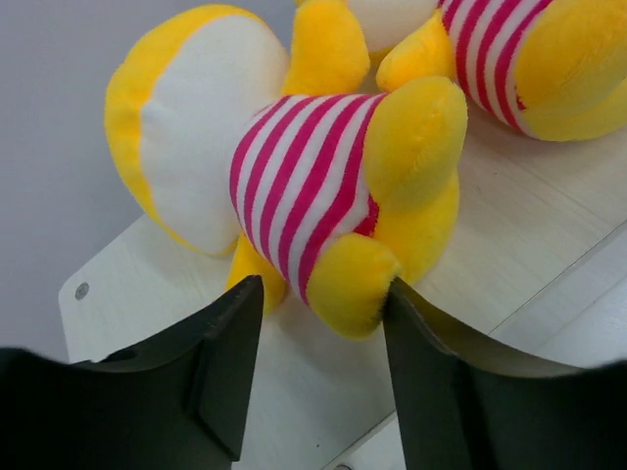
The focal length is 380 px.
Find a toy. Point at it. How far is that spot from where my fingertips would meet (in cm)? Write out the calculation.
Where the fingertips would meet: pixel (320, 284), depth ≈ 14.9 cm
Toy: pixel (242, 144), depth ≈ 14.6 cm
Forward = object depth − fingertip depth = 14.6 − 14.9 = -0.3 cm
Right of the fingertips ≈ -3.0 cm
Down from the fingertips ≈ -5.4 cm
Straight-line distance = √(forward² + right² + down²) = √((-0.3)² + (-3.0)² + (-5.4)²) = 6.2 cm
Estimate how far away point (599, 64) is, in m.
0.115
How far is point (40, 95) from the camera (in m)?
0.260
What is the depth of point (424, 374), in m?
0.085
